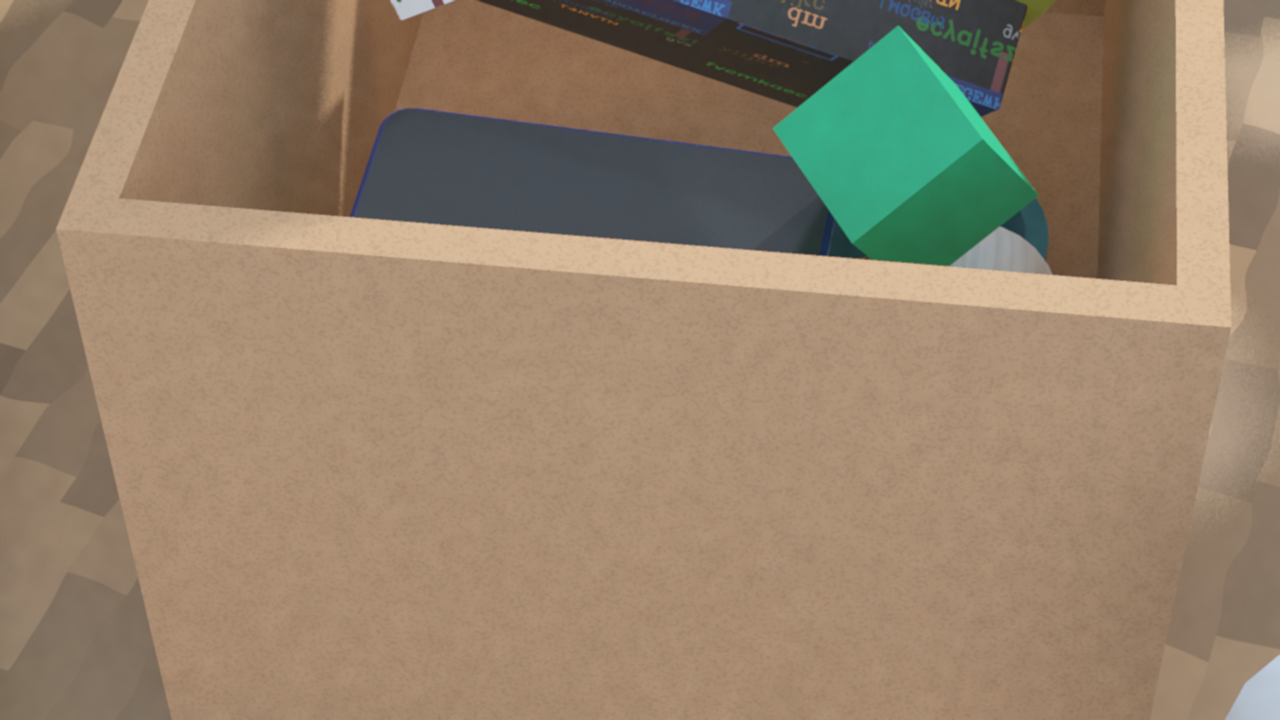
Of the two, the cube at (904, 158) and point (452, 98), the farther is point (452, 98).
The depth of point (58, 688) is 87.1 centimeters.
The camera's distance to point (544, 103) is greater than its distance to point (396, 262) by 36.8 centimeters.
In camera coordinates, point (591, 621) has a depth of 79.0 centimeters.
Point (862, 623) appears at a camera distance of 77.4 centimeters.
From where the picture was taken, point (236, 523) is about 77.8 centimeters away.
Straight-line distance, point (58, 688) to the cube at (904, 158): 32.8 centimeters.
